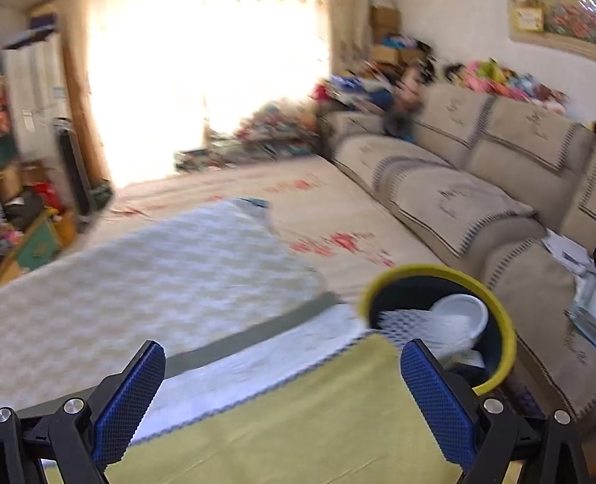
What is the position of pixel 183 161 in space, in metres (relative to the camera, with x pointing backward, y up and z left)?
(-2.360, 0.722, 0.996)

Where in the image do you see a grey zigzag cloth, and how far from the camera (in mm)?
[130, 284], 320 mm

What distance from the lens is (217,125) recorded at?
251.3cm

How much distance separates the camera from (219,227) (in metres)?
0.406

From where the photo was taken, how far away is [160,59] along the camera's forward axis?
2.014 m

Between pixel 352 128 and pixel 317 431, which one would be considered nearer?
pixel 317 431

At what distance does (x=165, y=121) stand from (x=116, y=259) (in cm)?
247.3

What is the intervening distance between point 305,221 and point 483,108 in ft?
4.422

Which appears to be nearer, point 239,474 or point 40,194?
point 239,474

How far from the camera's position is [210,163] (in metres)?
2.403

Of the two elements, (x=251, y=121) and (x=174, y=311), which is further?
(x=251, y=121)

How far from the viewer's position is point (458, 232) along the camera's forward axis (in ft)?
3.368

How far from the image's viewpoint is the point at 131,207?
1809 millimetres

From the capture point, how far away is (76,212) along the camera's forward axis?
187.5 centimetres

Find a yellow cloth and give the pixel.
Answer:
(282, 464)

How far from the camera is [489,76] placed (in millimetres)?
1409

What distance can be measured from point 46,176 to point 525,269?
2.870 metres

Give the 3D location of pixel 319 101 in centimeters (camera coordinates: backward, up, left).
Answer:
(-243.2, 127.8, -20.9)

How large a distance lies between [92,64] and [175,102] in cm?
95.0
